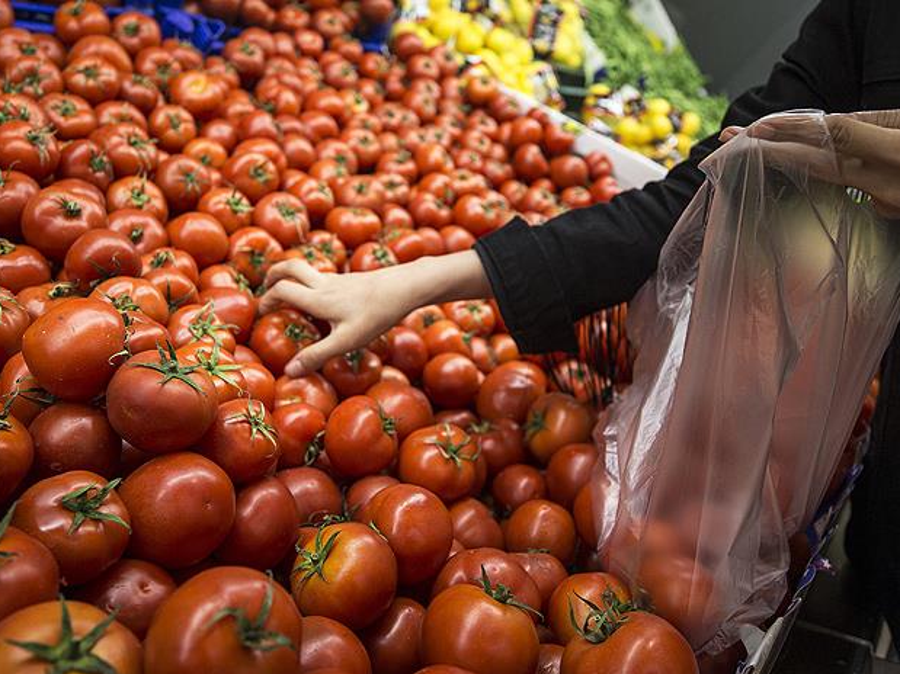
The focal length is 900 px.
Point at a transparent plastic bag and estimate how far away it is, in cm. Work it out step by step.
Pixel: (746, 378)
Edges: (668, 618), (825, 125)
Size in the image = sqrt((825 - 668)^2 + (618 - 125)^2) = 517 px
Real size ≈ 31.1 cm
Distance from the camera = focal length * real size / size in the image = 900 * 31.1 / 517 = 54.1 cm
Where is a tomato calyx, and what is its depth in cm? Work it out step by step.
Pixel: (71, 650)
Edges: (6, 641), (114, 667)
Size in the image = sqrt((114 - 6)^2 + (667 - 641)^2) = 111 px
Real size ≈ 4.5 cm
Distance from the camera = focal length * real size / size in the image = 900 * 4.5 / 111 = 36.5 cm
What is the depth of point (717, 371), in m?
0.527
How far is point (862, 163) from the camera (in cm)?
47.3
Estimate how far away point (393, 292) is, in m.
0.687
